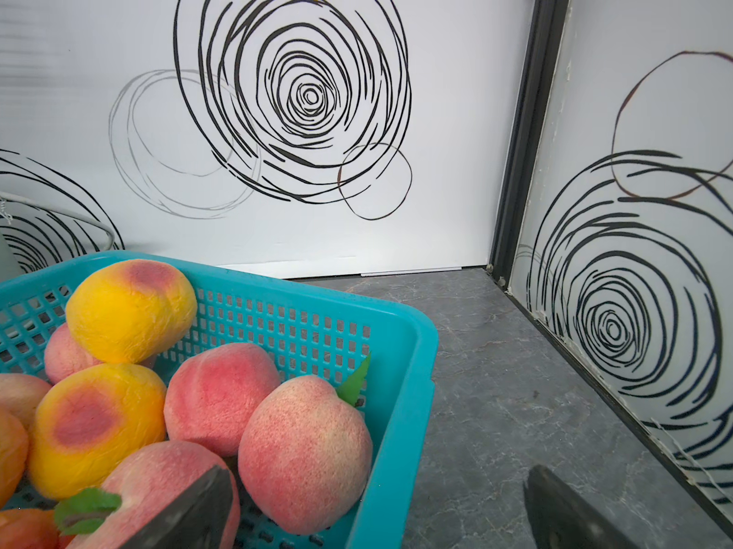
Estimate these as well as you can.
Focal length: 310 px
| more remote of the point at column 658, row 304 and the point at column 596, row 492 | the point at column 658, row 304 |
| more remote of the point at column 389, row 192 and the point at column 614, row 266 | the point at column 389, row 192 |
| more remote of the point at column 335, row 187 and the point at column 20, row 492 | the point at column 335, row 187 |
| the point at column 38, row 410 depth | 19.8cm |
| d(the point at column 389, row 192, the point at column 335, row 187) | 8.9cm |
